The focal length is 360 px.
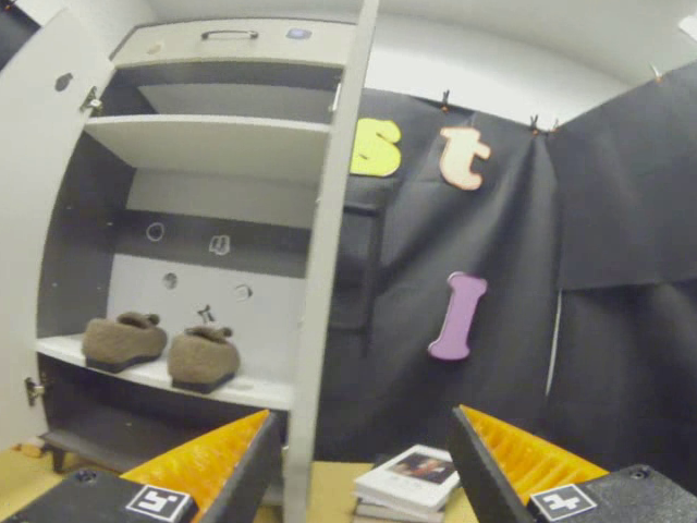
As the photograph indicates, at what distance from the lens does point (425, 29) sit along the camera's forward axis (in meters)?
1.38

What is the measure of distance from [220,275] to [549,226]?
3.248 feet

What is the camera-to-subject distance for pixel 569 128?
0.98m

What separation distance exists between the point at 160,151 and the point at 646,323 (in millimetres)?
1191

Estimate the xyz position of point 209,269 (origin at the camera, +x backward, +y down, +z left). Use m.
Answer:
(-0.719, 0.018, 0.304)

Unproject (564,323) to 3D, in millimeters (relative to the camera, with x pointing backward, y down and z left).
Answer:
(-904, 207, -663)

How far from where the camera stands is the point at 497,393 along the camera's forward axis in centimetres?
91.9

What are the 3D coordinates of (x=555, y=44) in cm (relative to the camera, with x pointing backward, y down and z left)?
(-138.0, -149.5, -119.7)

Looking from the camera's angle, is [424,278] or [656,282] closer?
[656,282]

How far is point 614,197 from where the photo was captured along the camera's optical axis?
2.524 feet

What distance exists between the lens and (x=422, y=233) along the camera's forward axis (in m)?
1.01

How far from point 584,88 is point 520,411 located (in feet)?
5.83

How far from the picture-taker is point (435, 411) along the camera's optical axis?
92.1cm

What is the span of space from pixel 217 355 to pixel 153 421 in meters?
0.39

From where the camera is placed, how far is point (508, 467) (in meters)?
0.09

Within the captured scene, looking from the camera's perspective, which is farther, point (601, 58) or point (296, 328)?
point (601, 58)

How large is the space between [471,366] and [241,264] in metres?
0.72

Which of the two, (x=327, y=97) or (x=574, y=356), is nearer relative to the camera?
(x=327, y=97)

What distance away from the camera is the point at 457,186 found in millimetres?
1050

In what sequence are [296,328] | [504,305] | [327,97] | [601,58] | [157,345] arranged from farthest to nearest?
1. [601,58]
2. [504,305]
3. [296,328]
4. [327,97]
5. [157,345]

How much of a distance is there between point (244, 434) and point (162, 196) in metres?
0.77

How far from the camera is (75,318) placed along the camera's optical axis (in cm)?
55.0

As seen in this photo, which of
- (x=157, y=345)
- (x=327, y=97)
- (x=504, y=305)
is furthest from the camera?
(x=504, y=305)
